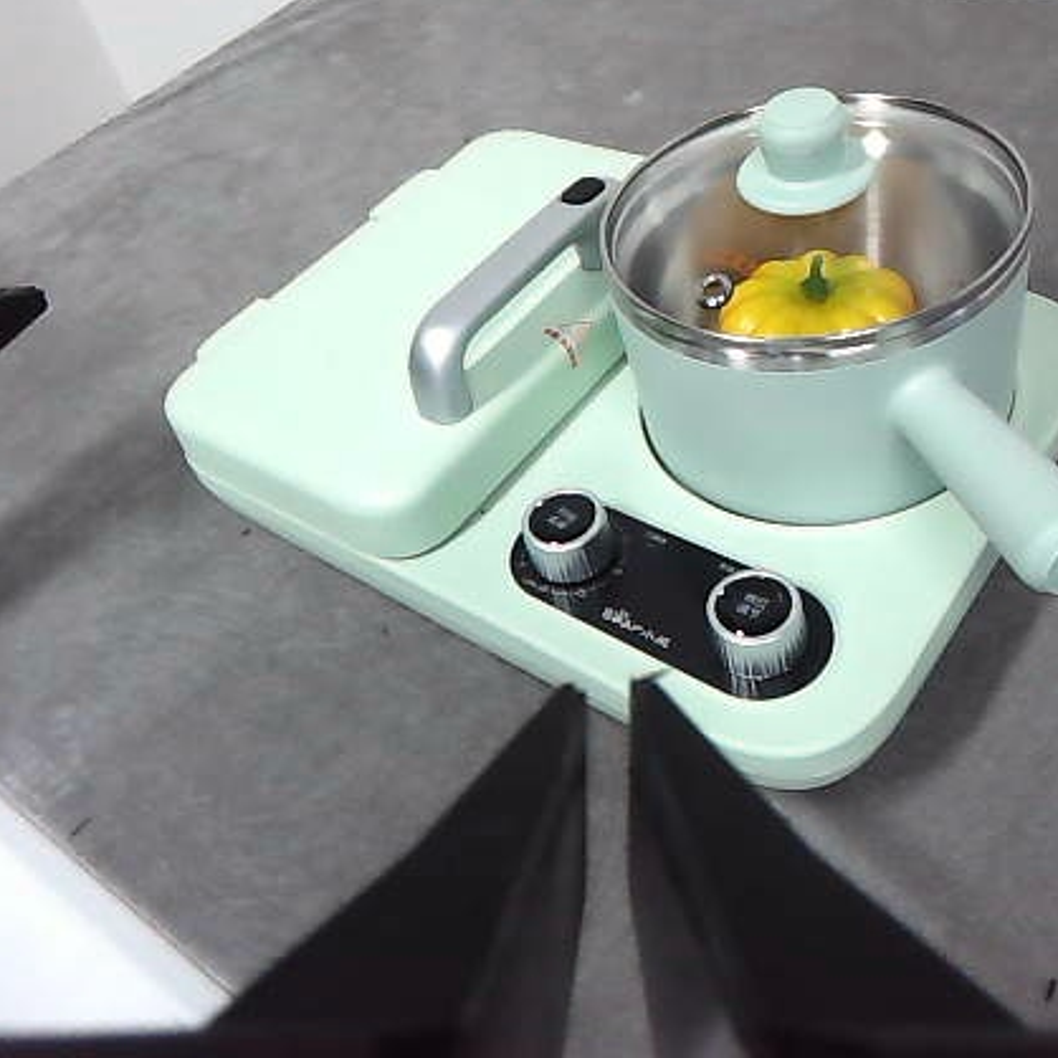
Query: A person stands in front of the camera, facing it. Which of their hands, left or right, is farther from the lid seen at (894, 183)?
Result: Right
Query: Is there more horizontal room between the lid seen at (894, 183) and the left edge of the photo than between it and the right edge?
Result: Yes
